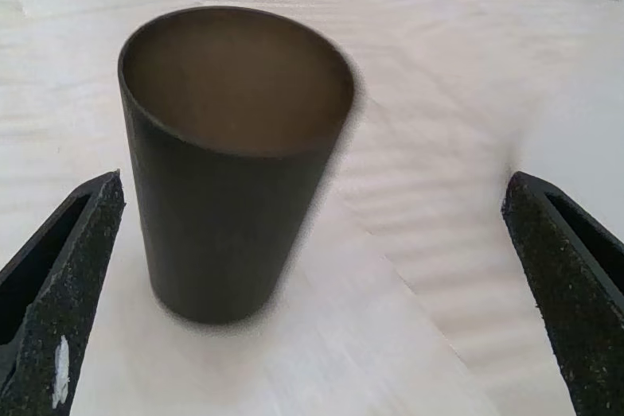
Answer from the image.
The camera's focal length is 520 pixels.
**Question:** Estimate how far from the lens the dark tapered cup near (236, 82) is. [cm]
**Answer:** around 20.0 centimetres

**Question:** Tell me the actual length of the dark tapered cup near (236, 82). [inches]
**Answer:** around 4.6 inches

